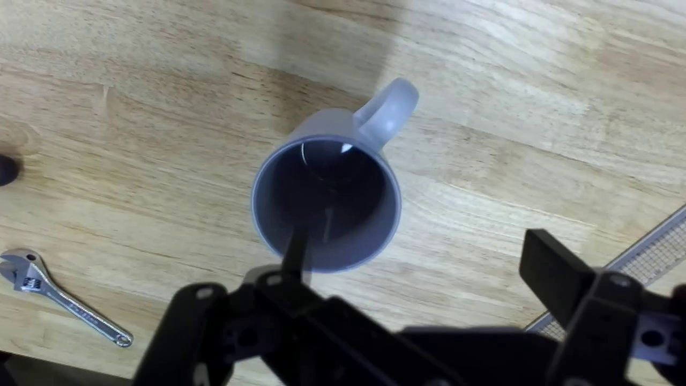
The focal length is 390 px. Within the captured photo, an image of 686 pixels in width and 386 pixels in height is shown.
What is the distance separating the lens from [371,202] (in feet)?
0.922

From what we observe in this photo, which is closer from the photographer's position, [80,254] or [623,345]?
[623,345]

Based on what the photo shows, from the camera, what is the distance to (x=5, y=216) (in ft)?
1.219

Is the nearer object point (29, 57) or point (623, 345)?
point (623, 345)

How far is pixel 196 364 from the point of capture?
0.084 meters

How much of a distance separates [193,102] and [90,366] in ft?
1.106

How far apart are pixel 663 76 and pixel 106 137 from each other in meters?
0.459

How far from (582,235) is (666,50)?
16.3 cm

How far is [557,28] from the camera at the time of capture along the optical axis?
0.298m

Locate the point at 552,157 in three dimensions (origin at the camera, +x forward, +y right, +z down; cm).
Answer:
(33.7, 17.7, -3.2)

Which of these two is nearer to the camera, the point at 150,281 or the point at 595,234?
the point at 595,234

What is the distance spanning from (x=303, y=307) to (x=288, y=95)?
251 mm

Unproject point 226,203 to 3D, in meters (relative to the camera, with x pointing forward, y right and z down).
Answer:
(0.361, -0.108, 0.008)

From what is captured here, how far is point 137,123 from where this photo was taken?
0.334 metres

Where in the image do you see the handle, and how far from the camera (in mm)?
(394, 112), 223 mm

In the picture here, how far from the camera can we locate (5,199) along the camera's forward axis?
365 millimetres

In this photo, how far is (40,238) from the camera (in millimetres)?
380

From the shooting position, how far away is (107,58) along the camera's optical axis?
0.314m
